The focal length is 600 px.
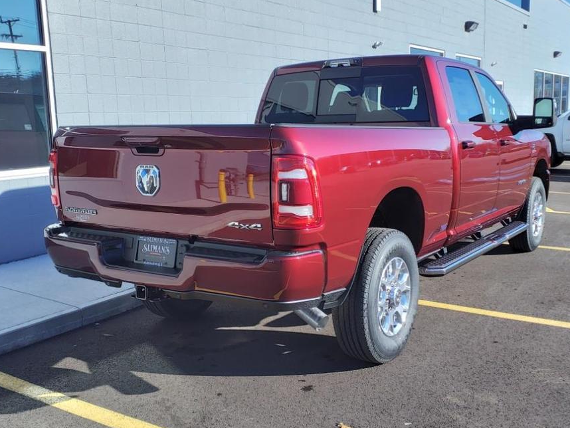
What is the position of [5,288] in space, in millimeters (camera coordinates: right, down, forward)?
(-2628, 703, 5650)

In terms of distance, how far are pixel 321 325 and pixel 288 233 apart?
0.69 meters

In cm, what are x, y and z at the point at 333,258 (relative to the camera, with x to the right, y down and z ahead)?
(27, 25, 331)

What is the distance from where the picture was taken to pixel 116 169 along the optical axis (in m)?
3.68

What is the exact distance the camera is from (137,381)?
3861mm

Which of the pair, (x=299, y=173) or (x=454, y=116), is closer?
(x=299, y=173)

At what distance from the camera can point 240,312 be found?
5.18m

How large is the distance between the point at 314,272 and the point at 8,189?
4757 millimetres

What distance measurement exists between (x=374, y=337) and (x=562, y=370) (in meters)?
1.22

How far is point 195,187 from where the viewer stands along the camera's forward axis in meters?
3.34

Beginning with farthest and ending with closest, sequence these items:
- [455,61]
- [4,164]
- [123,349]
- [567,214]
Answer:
[567,214] → [4,164] → [455,61] → [123,349]

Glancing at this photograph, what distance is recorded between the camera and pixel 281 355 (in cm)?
420

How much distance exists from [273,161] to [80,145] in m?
1.51

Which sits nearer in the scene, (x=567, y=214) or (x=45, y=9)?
(x=45, y=9)

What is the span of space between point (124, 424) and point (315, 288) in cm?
130

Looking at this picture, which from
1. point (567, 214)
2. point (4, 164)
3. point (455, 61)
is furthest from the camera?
point (567, 214)

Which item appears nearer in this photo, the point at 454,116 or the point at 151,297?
the point at 151,297

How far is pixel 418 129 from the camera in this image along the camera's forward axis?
13.9 ft

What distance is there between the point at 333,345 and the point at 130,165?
194 centimetres

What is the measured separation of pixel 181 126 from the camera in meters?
3.39

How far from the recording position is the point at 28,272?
246 inches

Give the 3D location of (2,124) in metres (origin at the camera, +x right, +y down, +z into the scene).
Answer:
(-3.13, -0.99, 6.67)

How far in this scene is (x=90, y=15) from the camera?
723 cm
